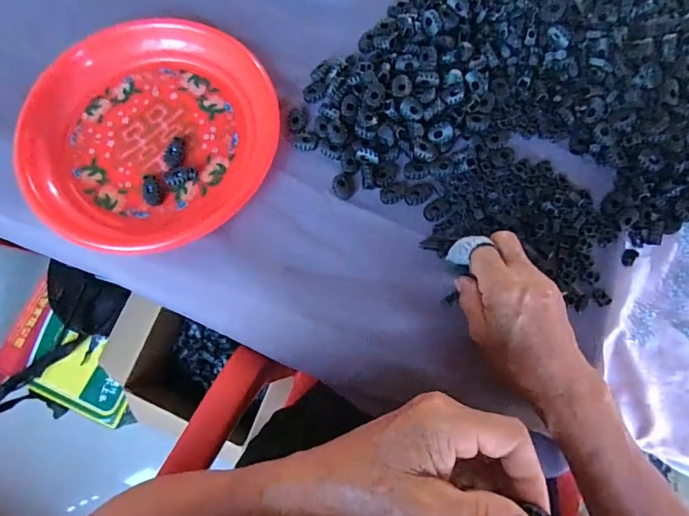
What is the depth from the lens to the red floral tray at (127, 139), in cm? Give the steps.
Opposite edges: (14, 135), (279, 135)
Actual size across the line of sight ≈ 23.7 cm
Apparent size = 279 - 14 = 265 px
Focal length ≈ 420 px
Depth = focal length × actual size / apparent size = 420 × 23.7 / 265 = 37.6 cm
